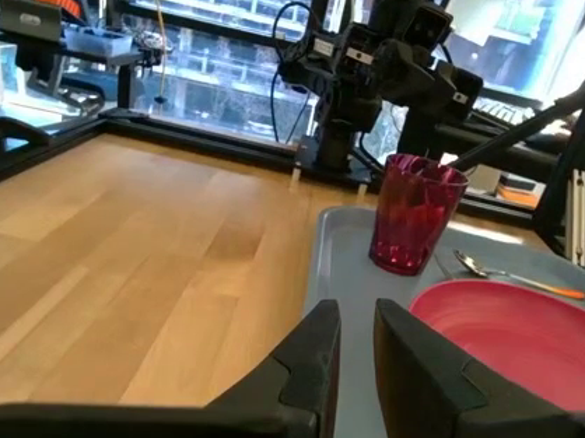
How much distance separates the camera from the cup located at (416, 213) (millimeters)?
461 mm.
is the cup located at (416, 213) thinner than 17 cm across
Yes.
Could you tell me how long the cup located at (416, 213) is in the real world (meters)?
0.132 m.
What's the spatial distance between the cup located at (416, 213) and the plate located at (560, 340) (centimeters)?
18.2 cm.
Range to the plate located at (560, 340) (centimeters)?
42.8 cm.
